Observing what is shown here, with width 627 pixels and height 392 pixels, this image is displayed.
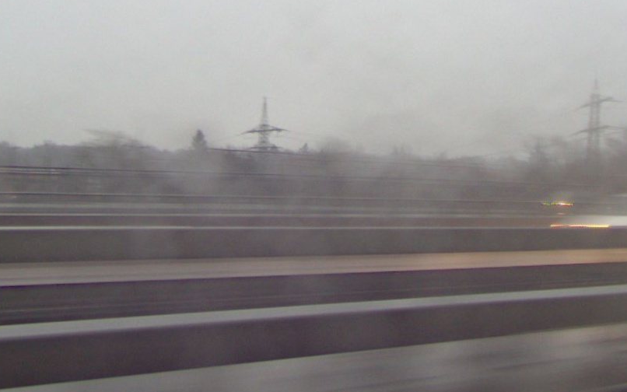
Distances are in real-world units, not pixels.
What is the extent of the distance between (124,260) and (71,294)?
399 mm

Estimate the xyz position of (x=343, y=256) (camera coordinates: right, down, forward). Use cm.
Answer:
(18, 35, 467)

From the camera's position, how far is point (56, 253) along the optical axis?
3603 millimetres

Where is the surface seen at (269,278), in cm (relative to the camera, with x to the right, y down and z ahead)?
(-28, 48, 470)

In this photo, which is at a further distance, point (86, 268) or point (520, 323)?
point (86, 268)

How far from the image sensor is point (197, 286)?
171 inches

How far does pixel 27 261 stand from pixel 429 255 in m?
2.63

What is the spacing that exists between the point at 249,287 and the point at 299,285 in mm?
384

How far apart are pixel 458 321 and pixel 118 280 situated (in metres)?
1.96

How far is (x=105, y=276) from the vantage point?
13.6ft

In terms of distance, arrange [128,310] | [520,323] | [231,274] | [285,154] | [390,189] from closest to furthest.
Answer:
[520,323] → [128,310] → [231,274] → [390,189] → [285,154]

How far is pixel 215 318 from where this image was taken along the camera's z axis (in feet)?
14.5

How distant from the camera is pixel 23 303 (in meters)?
3.86

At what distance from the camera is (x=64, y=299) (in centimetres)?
396

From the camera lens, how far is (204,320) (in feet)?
14.5

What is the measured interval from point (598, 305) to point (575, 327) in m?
0.18

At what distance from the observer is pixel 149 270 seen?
12.8 ft

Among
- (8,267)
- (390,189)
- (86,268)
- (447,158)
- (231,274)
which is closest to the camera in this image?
(8,267)

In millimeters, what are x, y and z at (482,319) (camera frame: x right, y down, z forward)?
(702, 494, 3255)

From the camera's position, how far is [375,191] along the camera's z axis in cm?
2216

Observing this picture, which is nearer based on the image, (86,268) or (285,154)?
(86,268)

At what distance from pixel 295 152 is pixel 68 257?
21516 millimetres

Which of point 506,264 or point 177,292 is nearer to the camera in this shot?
point 177,292
